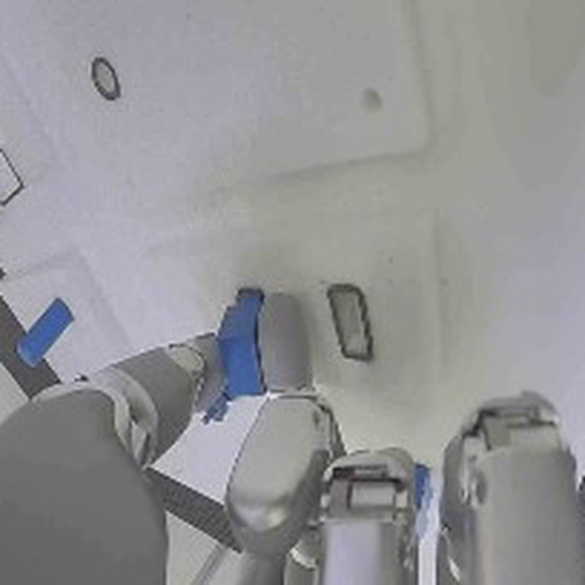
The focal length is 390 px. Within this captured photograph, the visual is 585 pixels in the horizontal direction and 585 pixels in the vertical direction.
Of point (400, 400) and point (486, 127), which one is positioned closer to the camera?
point (486, 127)

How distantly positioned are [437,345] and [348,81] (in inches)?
2.47

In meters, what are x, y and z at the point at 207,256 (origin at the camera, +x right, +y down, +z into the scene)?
(-0.030, -0.011, 0.139)

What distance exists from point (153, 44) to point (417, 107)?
0.069 metres

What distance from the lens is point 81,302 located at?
201 mm

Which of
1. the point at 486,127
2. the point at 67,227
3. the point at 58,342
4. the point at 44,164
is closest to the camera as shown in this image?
the point at 486,127

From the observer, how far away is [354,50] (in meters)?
0.079

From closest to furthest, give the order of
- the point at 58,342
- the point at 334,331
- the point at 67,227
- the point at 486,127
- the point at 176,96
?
the point at 486,127 < the point at 176,96 < the point at 334,331 < the point at 67,227 < the point at 58,342

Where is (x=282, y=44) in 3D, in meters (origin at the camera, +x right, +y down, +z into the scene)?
(-0.001, -0.045, 0.085)

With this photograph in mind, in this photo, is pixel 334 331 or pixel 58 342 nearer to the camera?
pixel 334 331

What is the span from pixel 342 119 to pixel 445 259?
1.53 inches

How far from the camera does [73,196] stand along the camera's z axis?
0.166 meters

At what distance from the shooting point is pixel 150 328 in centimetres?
19.7

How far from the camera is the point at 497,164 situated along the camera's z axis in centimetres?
8.3

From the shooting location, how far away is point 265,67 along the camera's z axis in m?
0.090

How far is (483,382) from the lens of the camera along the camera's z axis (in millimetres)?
113

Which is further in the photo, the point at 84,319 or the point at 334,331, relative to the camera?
the point at 84,319

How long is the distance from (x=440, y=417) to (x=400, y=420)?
0.015 meters

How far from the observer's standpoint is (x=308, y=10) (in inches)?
3.10

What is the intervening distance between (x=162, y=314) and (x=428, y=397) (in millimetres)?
124

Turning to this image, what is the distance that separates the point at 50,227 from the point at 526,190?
21.8 centimetres

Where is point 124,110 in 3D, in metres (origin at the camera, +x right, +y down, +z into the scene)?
(-0.051, -0.049, 0.116)

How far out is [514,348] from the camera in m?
0.102
